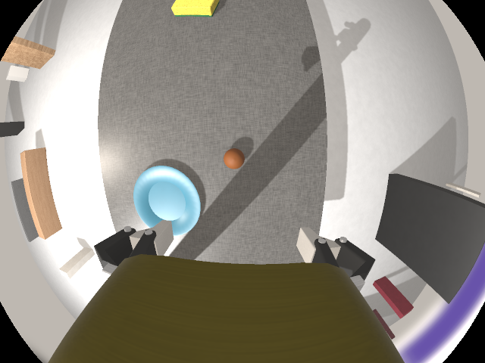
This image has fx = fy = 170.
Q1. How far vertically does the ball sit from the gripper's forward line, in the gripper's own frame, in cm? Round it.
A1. up by 3

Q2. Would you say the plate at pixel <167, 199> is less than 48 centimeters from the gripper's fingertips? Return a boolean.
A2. True

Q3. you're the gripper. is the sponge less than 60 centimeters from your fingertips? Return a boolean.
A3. True

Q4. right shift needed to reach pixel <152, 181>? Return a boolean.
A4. False

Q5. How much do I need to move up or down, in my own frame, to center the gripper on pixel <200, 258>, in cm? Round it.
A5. down by 22

